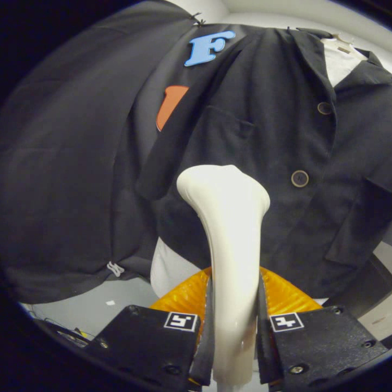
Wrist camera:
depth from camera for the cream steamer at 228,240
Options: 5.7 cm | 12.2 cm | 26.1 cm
12.2 cm
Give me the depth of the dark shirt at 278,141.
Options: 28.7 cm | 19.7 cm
19.7 cm
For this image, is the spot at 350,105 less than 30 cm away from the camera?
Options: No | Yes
Yes
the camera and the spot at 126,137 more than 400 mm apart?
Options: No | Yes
Yes
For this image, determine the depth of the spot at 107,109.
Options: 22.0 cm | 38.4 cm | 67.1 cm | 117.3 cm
67.1 cm
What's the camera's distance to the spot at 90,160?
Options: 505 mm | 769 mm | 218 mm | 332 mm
769 mm
